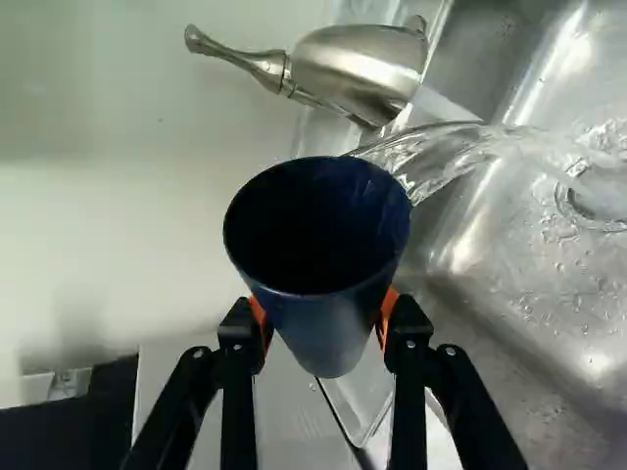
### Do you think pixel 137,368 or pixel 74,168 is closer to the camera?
pixel 74,168

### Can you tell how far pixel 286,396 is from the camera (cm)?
~41.6 cm

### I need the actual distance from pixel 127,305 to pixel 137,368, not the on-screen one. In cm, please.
~12.7 cm

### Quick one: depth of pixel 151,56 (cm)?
~29.9 cm

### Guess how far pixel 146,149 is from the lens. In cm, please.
~34.5 cm

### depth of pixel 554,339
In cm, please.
~33.7 cm

